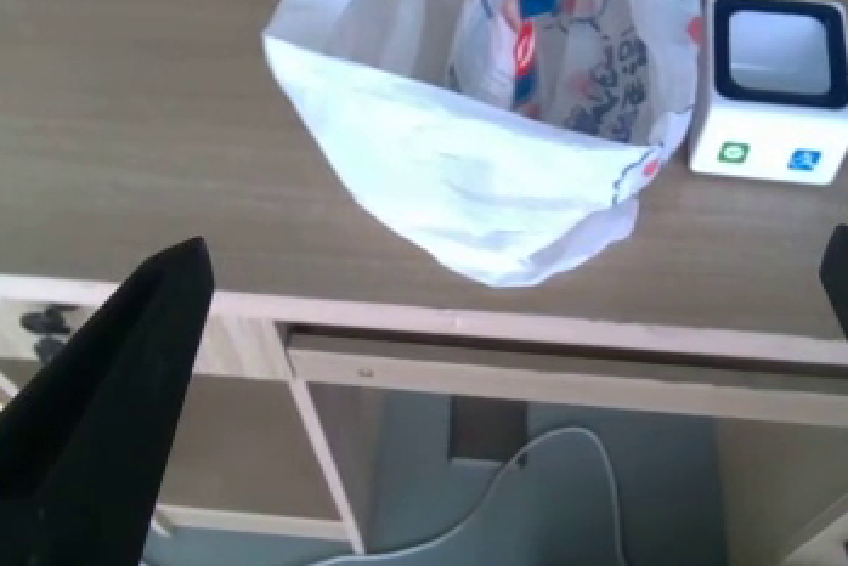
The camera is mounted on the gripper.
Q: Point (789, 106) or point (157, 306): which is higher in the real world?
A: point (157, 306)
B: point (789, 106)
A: A
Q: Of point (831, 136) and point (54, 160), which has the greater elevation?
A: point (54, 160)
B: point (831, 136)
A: B
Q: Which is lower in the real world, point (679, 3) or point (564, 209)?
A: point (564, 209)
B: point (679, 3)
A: A
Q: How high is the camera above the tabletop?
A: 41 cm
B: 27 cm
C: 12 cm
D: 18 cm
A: A
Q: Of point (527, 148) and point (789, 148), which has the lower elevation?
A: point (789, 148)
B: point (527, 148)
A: A
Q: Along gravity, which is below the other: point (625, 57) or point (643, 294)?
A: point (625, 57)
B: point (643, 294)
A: B
